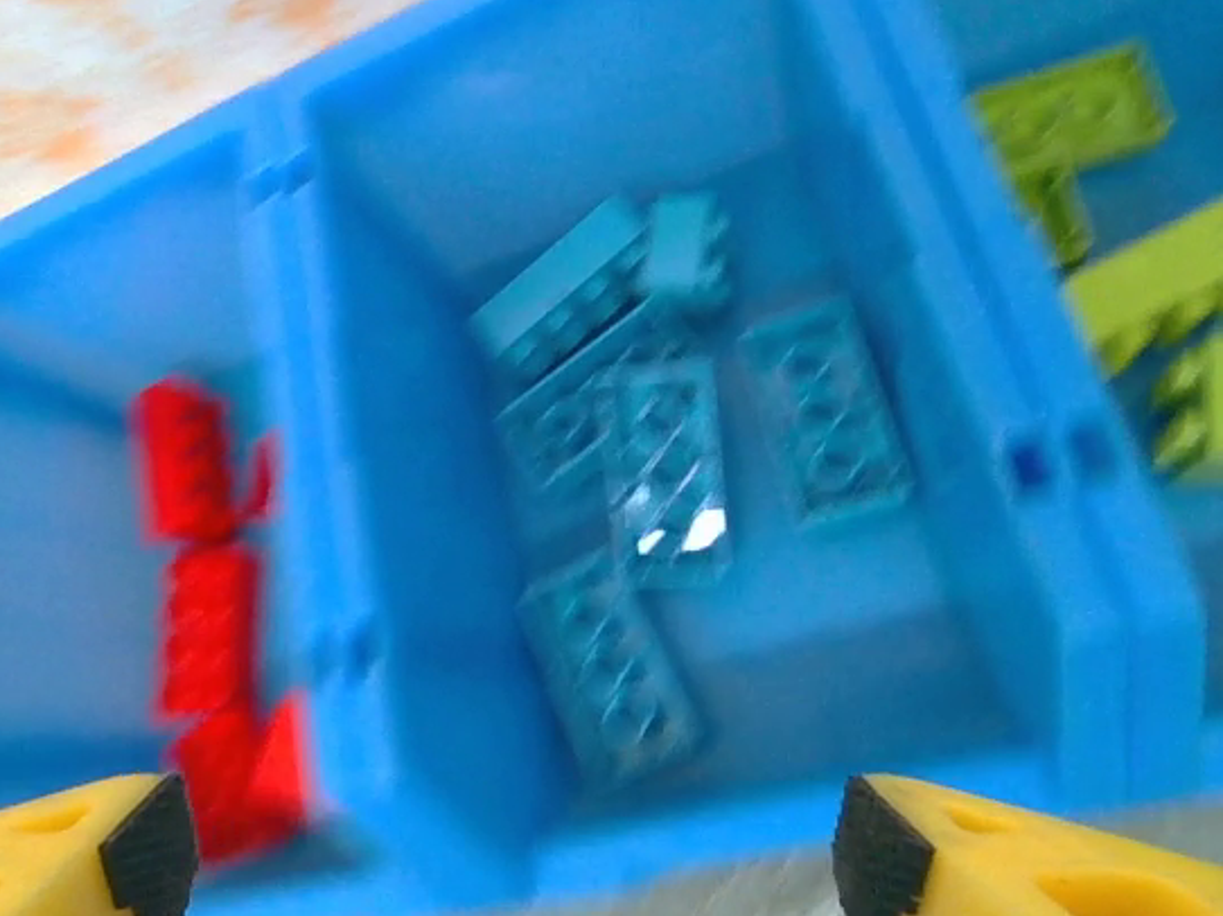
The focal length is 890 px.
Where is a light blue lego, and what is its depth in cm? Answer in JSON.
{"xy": [623, 705], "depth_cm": 26.7}
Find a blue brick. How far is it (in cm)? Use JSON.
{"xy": [660, 411], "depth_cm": 26.8}
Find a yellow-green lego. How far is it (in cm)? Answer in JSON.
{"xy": [1095, 109], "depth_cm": 26.4}
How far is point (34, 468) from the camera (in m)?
0.316
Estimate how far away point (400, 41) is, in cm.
24.4
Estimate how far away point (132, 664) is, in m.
0.331
